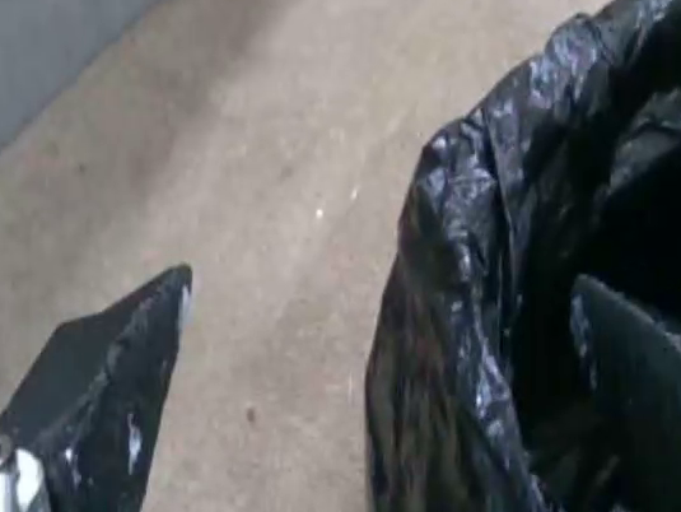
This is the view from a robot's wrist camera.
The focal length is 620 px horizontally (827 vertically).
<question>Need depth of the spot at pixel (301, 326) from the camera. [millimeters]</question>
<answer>416 millimeters.</answer>
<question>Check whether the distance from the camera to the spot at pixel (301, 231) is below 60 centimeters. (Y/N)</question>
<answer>Y.</answer>
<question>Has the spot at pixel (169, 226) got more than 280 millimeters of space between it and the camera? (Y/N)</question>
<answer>Y.</answer>
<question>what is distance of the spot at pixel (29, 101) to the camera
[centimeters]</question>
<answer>41.2 centimeters.</answer>
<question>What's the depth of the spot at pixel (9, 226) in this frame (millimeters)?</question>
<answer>425 millimeters.</answer>
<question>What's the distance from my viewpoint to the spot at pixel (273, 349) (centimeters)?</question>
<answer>40.8 centimeters.</answer>
